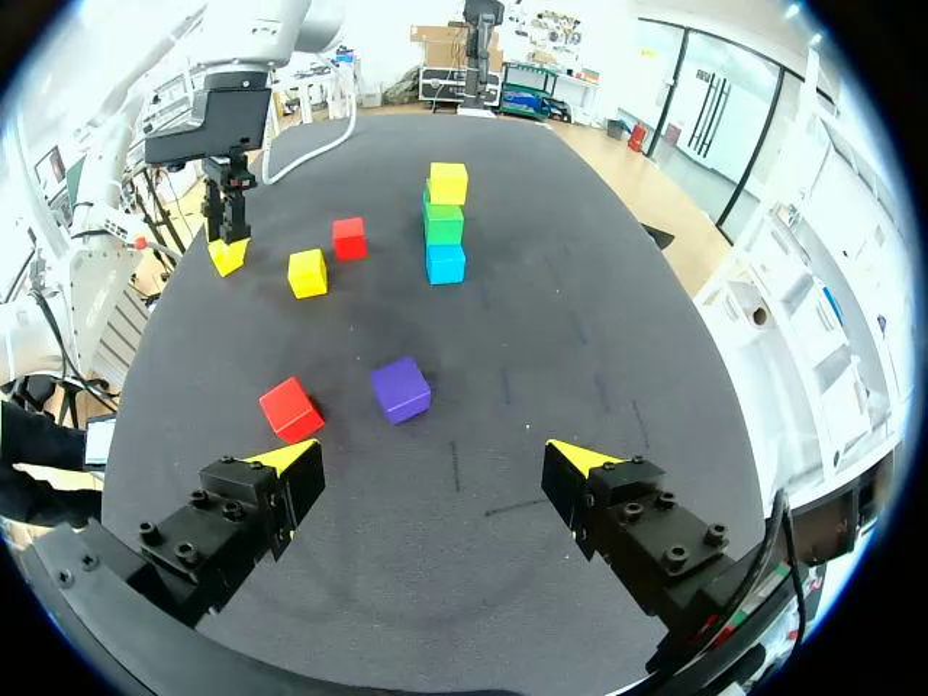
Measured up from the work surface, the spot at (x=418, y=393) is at 0.030 metres.
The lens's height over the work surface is 0.204 metres.
